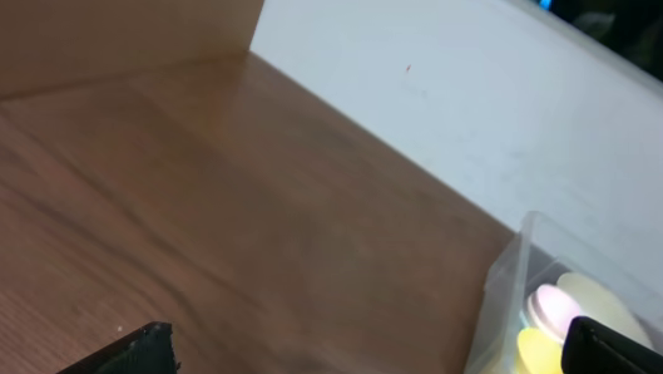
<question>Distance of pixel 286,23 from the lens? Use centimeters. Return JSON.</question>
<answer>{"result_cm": 92.0}</answer>
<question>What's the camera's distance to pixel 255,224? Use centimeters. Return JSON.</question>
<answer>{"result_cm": 57.3}</answer>
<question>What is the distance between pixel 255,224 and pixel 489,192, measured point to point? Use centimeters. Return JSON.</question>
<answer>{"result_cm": 52.3}</answer>
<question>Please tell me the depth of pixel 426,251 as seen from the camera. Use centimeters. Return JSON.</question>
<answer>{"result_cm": 67.8}</answer>
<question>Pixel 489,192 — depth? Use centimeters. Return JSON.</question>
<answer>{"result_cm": 84.8}</answer>
